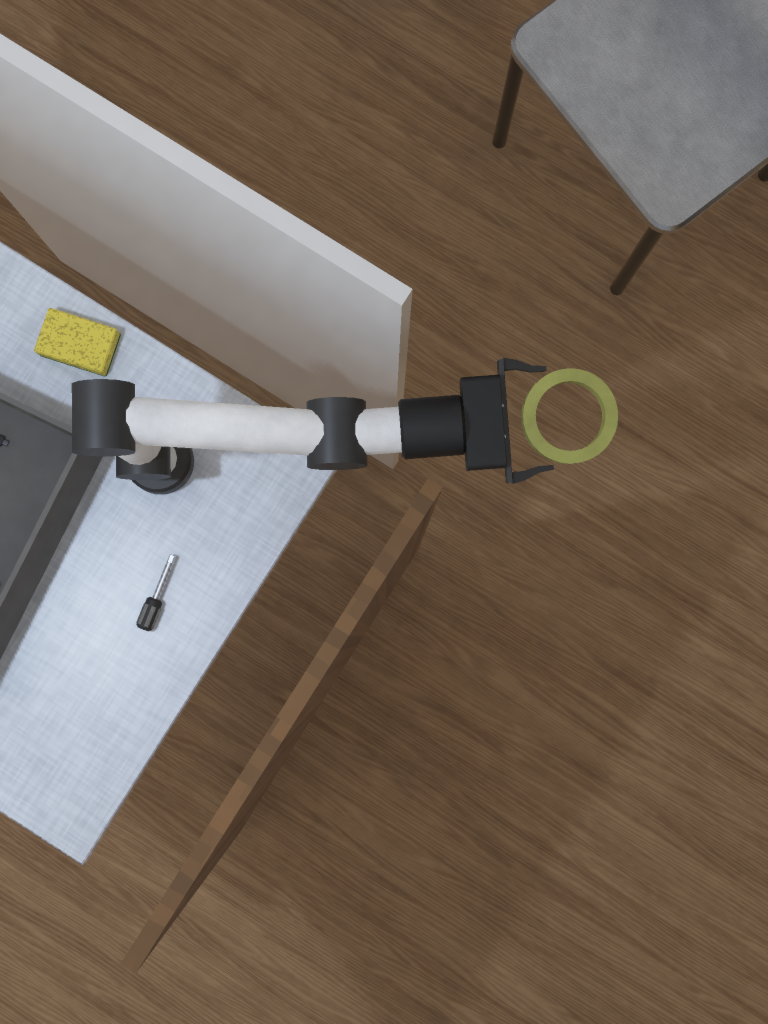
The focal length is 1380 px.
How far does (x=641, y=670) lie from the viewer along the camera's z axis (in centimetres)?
267.7

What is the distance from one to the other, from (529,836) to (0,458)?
4.412 feet

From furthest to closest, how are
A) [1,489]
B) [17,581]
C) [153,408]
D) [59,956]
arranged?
[59,956]
[1,489]
[17,581]
[153,408]

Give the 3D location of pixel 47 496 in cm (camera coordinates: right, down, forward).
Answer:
(-43.9, -2.0, 179.7)

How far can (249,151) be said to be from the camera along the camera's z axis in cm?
277.1

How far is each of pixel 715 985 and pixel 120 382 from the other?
5.984 ft

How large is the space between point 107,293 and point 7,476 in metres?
1.02

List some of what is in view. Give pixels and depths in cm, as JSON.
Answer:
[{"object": "sponge", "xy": [77, 342], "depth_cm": 178.7}, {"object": "screwdriver", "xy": [154, 602], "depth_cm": 176.6}]

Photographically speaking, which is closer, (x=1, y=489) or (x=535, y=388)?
(x=535, y=388)

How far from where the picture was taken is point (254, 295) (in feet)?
5.95

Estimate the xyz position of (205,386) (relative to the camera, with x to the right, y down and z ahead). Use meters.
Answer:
(-0.235, -0.165, 1.813)

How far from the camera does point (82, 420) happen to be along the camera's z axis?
1.42m

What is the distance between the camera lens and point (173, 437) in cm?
144.5

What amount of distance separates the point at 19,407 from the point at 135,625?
317 mm

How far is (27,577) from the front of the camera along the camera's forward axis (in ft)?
5.66

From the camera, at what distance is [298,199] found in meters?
2.76

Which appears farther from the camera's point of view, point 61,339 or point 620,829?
point 620,829

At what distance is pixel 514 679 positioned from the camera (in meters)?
2.67
